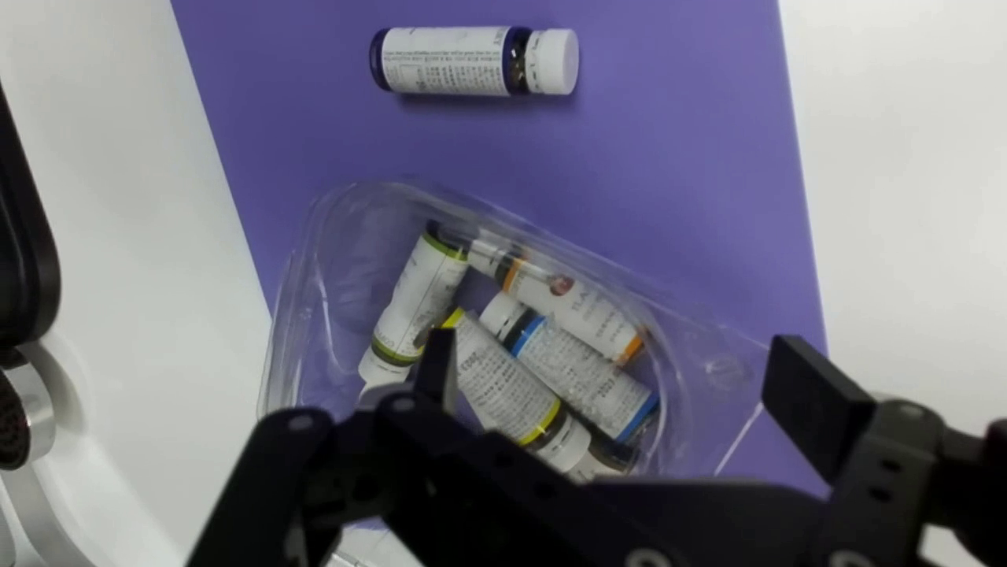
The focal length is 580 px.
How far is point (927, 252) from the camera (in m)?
0.19
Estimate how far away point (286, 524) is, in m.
0.08
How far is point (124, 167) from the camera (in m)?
0.33
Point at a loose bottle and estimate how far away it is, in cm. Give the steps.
Location: (473, 61)
Endpoints: (370, 61), (579, 61)
Apparent span = 579 - 370 = 209 px
Physical span ≈ 8.0 cm
Depth = focal length × physical span / apparent span = 580 × 8.0 / 209 = 22.2 cm
